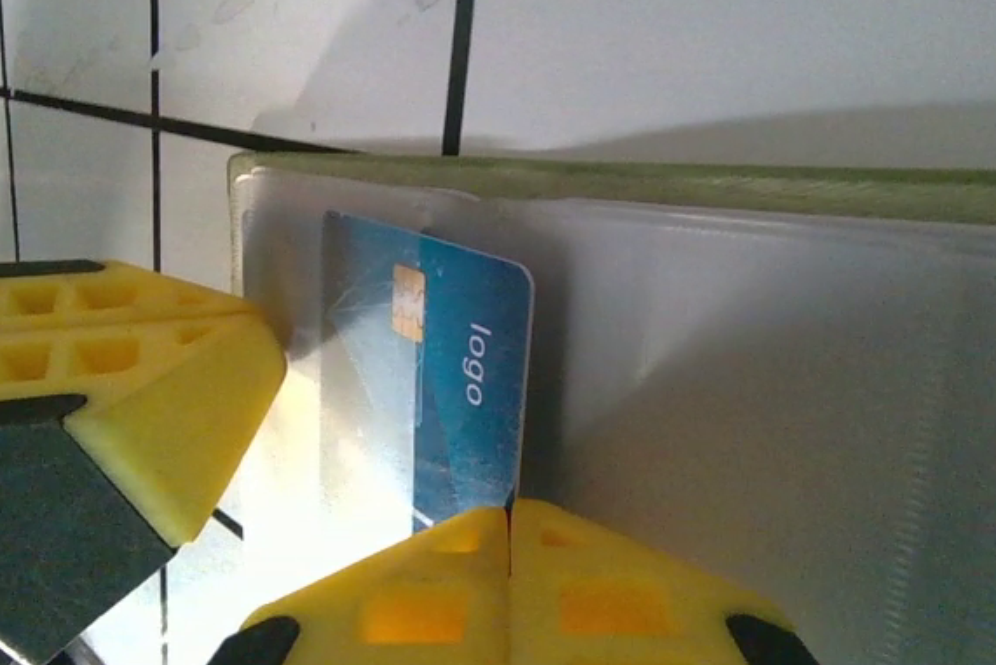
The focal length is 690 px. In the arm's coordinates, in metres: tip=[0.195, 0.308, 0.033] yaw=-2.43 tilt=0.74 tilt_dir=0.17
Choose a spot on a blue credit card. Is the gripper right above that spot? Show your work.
Blue credit card: pixel (457, 370)
Going straight down, the gripper lands at: (578, 499)
Error right in the picture ≈ -0.017 m
Error up in the picture ≈ 0.020 m
Picture right, in the arm's axes = (cos(yaw), sin(yaw)) = (cos(-2.43), sin(-2.43)) = (-0.757, -0.653)
Picture up, in the arm's axes = (-sin(yaw), cos(yaw)) = (0.653, -0.757)
Move = error right × picture right + error up × picture up = -0.017 × (-0.757, -0.653) + 0.020 × (0.653, -0.757) = (0.026, -0.004) m
Target = tip + move = (0.195, 0.308) + (0.026, -0.004) = (0.221, 0.304) m
Length of the move = √(0.026² + (-0.004)²) = 0.026 m
Lined up (within 0.02 m)? 0.026 ≥ 0.02, so no
